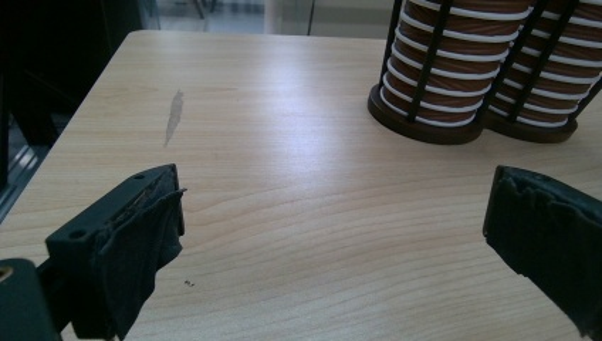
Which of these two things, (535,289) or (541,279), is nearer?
(541,279)

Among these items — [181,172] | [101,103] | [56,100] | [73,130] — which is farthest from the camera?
[56,100]

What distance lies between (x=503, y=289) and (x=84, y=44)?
145.6cm

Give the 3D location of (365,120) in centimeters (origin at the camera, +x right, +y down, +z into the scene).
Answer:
(5.9, -4.6, 28.0)

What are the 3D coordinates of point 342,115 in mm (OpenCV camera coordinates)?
(38, -50, 282)

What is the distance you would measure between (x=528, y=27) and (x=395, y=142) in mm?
126

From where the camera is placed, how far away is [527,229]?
0.074m

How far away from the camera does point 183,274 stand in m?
0.144

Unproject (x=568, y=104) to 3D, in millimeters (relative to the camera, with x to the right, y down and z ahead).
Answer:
(232, -57, 265)

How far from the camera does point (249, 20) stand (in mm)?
3093

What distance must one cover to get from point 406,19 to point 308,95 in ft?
0.366

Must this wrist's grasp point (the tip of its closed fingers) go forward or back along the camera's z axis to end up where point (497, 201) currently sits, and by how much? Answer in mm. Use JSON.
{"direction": "back", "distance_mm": 31}

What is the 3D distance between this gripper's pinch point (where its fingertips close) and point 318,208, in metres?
0.075

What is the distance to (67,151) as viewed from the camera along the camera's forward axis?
0.205 m

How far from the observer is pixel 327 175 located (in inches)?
8.35

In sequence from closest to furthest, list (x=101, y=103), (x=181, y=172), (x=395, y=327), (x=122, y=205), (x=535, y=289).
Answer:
(x=122, y=205), (x=395, y=327), (x=535, y=289), (x=181, y=172), (x=101, y=103)

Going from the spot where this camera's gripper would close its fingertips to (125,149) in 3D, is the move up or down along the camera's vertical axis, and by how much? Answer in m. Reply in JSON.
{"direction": "up", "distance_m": 0.022}

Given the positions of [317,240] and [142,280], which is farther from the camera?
[317,240]

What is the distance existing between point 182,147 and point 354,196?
0.413 ft

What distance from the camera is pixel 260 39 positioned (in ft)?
1.450

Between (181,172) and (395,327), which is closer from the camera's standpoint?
(395,327)

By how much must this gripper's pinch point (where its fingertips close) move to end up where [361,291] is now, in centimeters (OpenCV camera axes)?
(1.9, 5.0, 3.2)

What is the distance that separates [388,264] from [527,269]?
0.289 ft

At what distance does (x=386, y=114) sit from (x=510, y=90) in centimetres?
11.4

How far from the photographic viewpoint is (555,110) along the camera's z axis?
26.6 cm

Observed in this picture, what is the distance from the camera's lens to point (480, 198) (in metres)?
0.209

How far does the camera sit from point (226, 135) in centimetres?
23.8
